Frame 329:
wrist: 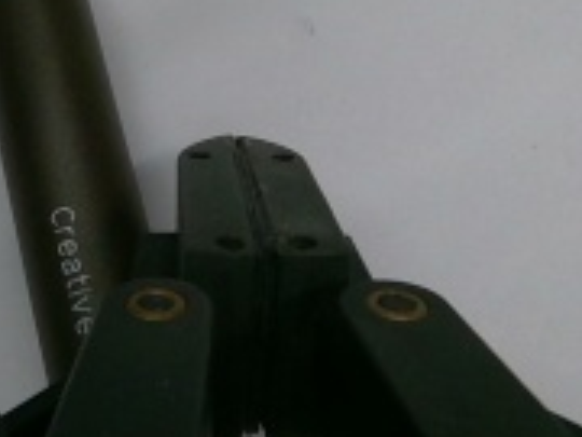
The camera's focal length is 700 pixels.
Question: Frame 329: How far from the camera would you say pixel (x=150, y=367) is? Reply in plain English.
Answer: Pixel (x=150, y=367) appears at a camera distance of 61 mm.

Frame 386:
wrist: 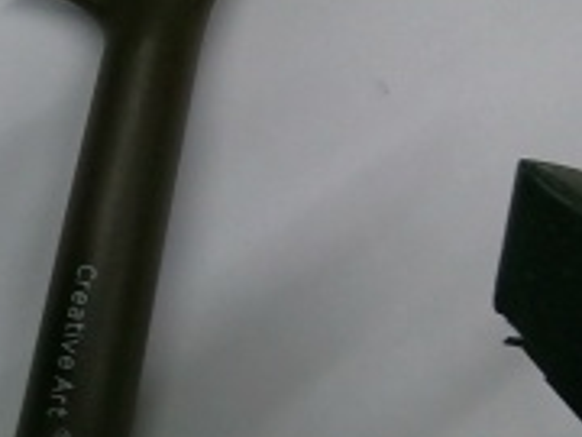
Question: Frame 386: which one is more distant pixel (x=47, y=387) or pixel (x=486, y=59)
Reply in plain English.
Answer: Between pixel (x=47, y=387) and pixel (x=486, y=59), the object deeper in the scene is pixel (x=486, y=59).

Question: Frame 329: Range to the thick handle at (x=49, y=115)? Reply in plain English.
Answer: By my estimate, the thick handle at (x=49, y=115) is 91 mm from the camera.

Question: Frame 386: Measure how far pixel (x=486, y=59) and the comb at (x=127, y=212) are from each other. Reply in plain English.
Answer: Between pixel (x=486, y=59) and the comb at (x=127, y=212), the distance is 82 mm.

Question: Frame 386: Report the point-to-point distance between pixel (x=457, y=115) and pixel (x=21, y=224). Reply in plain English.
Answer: The 3D distance between pixel (x=457, y=115) and pixel (x=21, y=224) comes to 91 mm.

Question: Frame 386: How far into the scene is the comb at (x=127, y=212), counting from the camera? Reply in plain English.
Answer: The photo places the comb at (x=127, y=212) at a depth of 124 mm.

